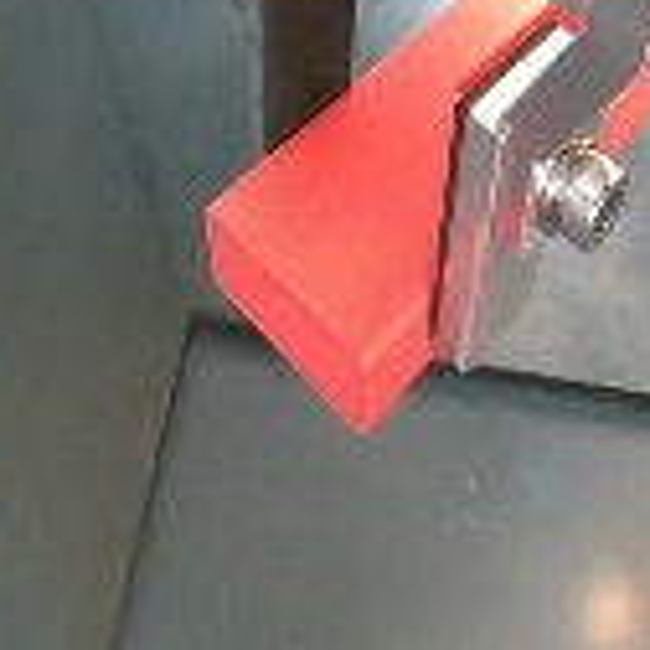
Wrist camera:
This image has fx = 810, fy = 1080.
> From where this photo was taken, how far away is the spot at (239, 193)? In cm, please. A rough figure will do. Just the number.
15
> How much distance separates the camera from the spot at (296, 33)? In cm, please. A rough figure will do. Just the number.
15
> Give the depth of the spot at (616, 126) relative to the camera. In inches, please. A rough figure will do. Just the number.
7
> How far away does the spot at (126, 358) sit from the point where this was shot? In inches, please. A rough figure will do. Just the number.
13
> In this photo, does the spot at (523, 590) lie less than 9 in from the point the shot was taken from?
no
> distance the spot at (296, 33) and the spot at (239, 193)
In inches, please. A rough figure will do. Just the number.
1
